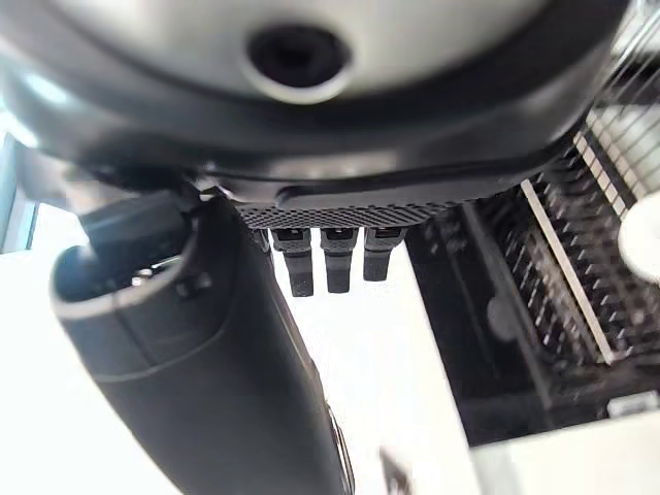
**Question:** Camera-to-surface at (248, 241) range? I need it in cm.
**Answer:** 6.6

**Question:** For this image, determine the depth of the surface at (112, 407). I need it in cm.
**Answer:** 6.3

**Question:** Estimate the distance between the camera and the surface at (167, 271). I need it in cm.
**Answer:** 5.5

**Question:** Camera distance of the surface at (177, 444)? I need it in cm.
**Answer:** 6.8

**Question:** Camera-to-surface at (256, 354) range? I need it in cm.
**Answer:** 6.7

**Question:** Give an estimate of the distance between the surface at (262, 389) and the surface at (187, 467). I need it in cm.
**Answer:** 2.5

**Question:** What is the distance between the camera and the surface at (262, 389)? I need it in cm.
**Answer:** 7.0

